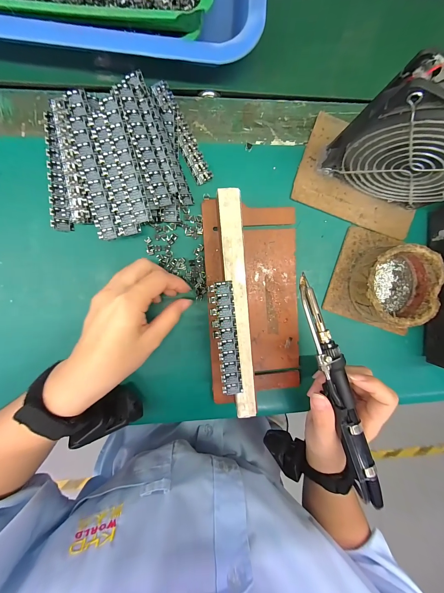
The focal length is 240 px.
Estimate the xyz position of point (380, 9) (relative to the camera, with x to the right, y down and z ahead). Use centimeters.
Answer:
(17.8, -32.3, 27.5)

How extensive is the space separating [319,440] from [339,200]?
0.249 metres

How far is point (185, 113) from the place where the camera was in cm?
25.4

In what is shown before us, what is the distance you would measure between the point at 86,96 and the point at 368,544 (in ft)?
1.865

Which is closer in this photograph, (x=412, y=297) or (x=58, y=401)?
(x=58, y=401)

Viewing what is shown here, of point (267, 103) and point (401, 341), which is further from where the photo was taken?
point (401, 341)

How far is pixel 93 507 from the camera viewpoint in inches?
8.85

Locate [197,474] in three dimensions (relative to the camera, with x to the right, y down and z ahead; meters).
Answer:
(-0.025, 0.178, 0.245)

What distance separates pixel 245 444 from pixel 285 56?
0.507 metres

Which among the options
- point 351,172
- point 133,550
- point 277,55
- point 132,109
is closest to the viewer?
point 133,550

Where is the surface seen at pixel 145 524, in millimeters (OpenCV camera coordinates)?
(-63, 188, 201)

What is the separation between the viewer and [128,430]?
0.413 metres

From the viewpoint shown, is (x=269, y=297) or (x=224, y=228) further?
(x=269, y=297)

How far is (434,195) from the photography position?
0.237 m

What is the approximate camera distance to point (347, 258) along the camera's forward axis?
0.915 feet

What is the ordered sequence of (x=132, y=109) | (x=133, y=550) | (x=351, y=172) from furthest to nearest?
1. (x=351, y=172)
2. (x=132, y=109)
3. (x=133, y=550)

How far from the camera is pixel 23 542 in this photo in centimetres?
18.8

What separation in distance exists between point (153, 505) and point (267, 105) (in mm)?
405

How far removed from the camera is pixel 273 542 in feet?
0.690

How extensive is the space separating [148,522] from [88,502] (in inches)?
2.95

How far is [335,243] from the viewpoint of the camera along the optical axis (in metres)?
0.279

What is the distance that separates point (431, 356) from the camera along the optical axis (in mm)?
288

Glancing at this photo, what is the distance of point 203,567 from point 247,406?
119 millimetres
